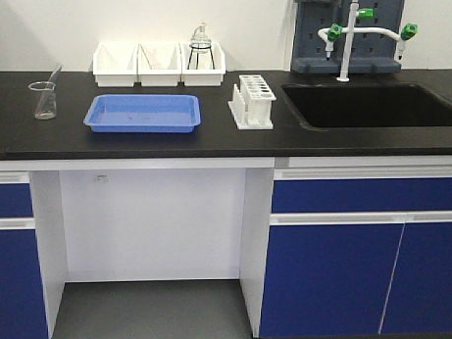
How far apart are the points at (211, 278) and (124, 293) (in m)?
0.346
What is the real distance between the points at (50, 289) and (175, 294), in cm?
55.0
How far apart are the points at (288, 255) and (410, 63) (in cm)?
101.3
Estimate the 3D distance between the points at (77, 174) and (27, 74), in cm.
50.0
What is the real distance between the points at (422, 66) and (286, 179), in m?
0.983
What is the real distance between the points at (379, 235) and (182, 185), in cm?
66.0
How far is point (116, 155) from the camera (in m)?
1.275
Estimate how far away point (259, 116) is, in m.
1.393
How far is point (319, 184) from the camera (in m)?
1.343
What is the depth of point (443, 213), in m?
1.386
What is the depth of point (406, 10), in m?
1.840
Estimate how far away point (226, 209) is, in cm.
176.3
